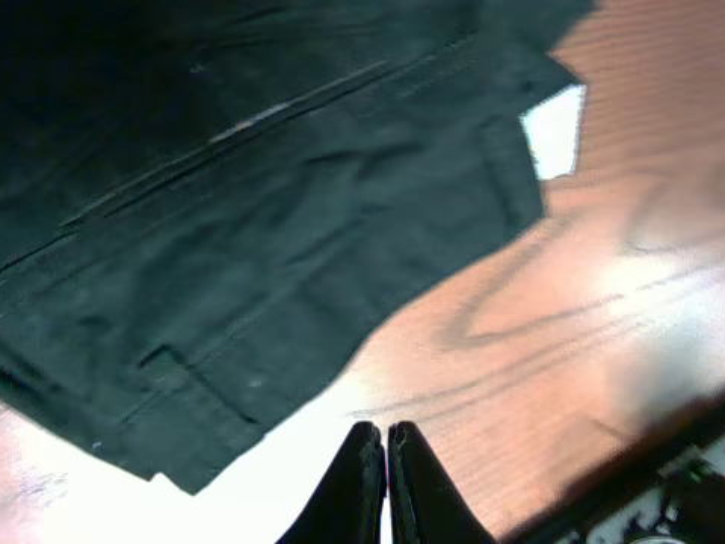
**Question:** Does the spot at pixel column 576, row 183 or the spot at pixel column 147, row 370 sit farther from the camera?
1. the spot at pixel column 147, row 370 2. the spot at pixel column 576, row 183
**Answer:** 2

**Question:** Does the spot at pixel column 165, row 508 or the spot at pixel column 494, row 256 sit farther from the camera?
1. the spot at pixel column 494, row 256 2. the spot at pixel column 165, row 508
**Answer:** 1

**Question:** Does the spot at pixel column 130, row 83 or the spot at pixel column 218, row 455 sit farther from the camera?
1. the spot at pixel column 218, row 455 2. the spot at pixel column 130, row 83
**Answer:** 1

**Question:** What's the distance from my viewpoint to the spot at pixel column 154, row 383?
1. 23 millimeters 2. 98 millimeters 3. 47 millimeters 4. 204 millimeters
**Answer:** 4

**Question:** What is the distance between the spot at pixel column 147, row 370 and the spot at pixel column 165, row 508, measured point to point?
1. 69 millimeters 2. 47 millimeters
**Answer:** 1

